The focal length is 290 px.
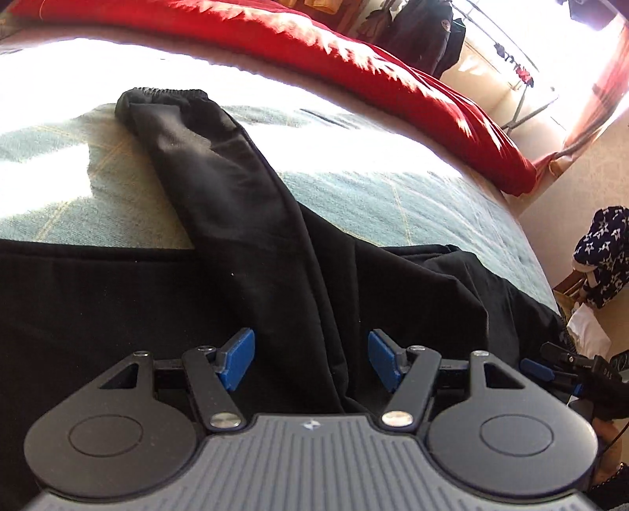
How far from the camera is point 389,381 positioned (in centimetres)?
10.1

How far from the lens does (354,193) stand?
34.1 cm

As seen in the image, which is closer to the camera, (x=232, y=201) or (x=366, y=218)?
(x=232, y=201)

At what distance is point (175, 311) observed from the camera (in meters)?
0.167

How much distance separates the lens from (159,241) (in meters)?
0.193

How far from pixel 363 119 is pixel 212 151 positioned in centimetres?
39.2

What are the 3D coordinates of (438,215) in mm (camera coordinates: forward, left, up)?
(416, -194, 76)

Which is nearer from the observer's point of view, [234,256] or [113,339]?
[113,339]

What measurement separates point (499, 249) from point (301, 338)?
505mm

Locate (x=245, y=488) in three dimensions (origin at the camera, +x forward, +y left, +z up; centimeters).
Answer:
(4.1, 1.2, -4.1)

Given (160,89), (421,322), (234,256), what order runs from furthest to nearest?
(160,89) → (421,322) → (234,256)

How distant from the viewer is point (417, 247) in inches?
12.03

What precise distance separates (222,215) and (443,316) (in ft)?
0.661

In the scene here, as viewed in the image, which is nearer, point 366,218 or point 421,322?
point 421,322

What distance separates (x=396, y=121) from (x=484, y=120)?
0.371 meters

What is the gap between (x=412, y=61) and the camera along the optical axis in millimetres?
1183

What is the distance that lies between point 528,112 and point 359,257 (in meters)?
2.530

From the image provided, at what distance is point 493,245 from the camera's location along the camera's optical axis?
1.605 feet

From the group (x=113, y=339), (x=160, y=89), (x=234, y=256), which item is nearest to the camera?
(x=113, y=339)

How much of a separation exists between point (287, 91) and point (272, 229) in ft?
1.252

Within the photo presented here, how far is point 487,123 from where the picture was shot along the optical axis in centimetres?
72.8

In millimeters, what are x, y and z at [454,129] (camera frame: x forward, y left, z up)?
(654, -378, 358)

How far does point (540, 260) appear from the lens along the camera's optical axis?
4.446ft
